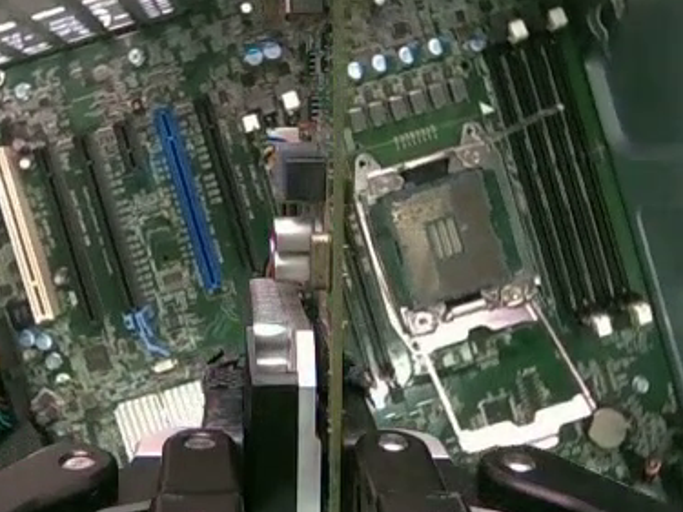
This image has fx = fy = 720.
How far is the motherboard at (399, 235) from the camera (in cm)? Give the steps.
Physical size ≈ 30.8 cm
Edge pixels: (16, 362), (611, 165)
Size in pixels = √((611 - 16)² + (362 - 165)²) = 627 px
Depth = focal length · physical size / size in pixels = 720 · 30.8 / 627 = 35.4 cm
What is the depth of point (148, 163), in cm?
35.2
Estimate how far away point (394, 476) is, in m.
0.097
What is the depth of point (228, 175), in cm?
34.4
